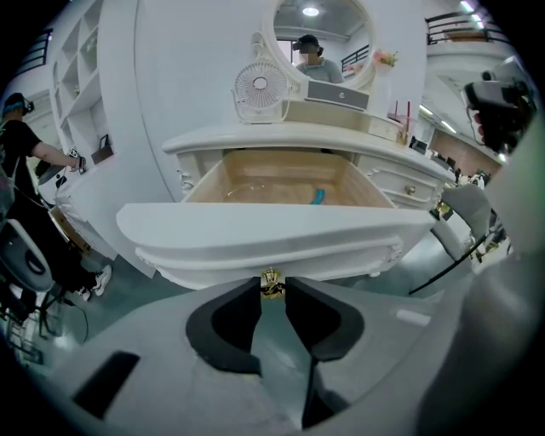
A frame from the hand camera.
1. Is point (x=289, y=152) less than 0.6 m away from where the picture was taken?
Yes.
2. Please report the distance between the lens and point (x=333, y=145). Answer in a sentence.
I'd say 0.24 m.
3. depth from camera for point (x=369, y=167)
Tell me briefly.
Roughly 0.27 m from the viewpoint.
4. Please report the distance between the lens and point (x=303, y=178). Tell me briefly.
Looks like 0.36 m.
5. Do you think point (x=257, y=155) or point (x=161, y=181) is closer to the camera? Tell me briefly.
Point (x=257, y=155), it seems.
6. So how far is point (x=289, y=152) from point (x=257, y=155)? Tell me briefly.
~0.09 m
